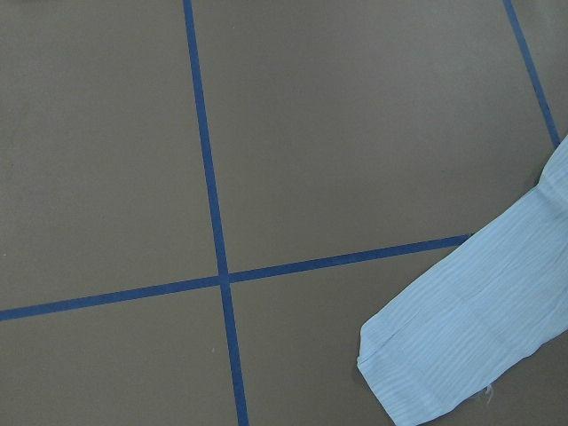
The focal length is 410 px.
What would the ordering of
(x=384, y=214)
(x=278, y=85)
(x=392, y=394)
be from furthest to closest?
(x=278, y=85), (x=384, y=214), (x=392, y=394)

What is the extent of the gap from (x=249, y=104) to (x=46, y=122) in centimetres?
22.6

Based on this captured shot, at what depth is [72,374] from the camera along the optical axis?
1.309ft

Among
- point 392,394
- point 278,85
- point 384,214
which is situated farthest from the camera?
point 278,85

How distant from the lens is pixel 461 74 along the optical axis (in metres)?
0.493

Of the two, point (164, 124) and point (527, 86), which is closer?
point (164, 124)

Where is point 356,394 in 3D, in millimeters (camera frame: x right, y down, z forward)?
(71, 176, 406)

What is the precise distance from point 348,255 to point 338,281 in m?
0.030

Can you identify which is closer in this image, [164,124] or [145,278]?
[145,278]

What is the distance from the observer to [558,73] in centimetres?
50.0

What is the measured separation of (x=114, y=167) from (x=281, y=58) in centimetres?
22.9

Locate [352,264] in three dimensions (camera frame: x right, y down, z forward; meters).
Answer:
(0.072, 0.051, 0.436)

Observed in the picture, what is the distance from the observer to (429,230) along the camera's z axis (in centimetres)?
44.8

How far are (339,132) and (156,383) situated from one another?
325mm

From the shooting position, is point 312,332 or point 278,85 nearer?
point 312,332

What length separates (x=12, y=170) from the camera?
0.444 metres

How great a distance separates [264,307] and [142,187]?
7.19 inches

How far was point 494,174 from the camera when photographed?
466 millimetres

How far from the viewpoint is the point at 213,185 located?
449mm

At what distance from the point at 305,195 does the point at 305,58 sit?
17.0 cm

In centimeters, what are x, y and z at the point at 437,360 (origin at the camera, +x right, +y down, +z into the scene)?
(15.3, 14.6, 41.4)

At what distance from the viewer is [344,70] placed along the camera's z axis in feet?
1.602

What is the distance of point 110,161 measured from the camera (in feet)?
1.478
